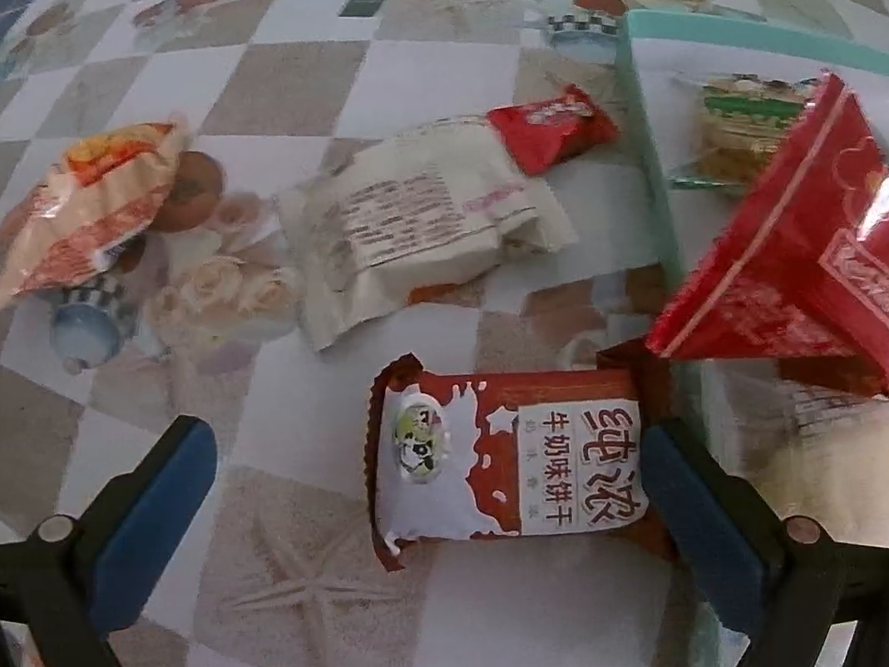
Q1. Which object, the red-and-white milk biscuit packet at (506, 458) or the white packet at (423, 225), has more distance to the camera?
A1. The white packet

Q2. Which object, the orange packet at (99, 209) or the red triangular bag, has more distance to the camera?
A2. The orange packet

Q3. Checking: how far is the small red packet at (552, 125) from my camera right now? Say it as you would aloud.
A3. Sixteen centimetres

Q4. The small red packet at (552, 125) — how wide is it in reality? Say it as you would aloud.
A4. Two centimetres

